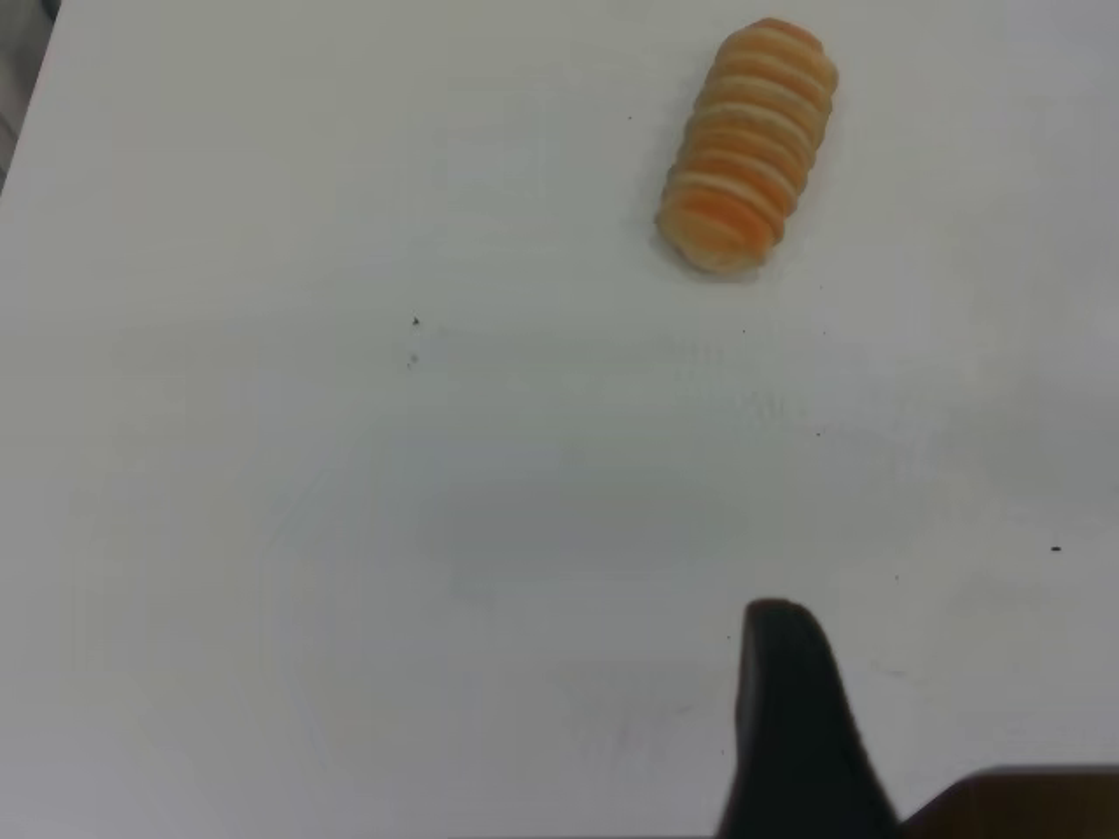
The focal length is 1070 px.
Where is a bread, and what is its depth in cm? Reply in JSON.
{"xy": [763, 104], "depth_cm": 50.4}
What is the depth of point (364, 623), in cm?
43.4
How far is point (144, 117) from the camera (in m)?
0.554
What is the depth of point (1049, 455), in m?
0.467
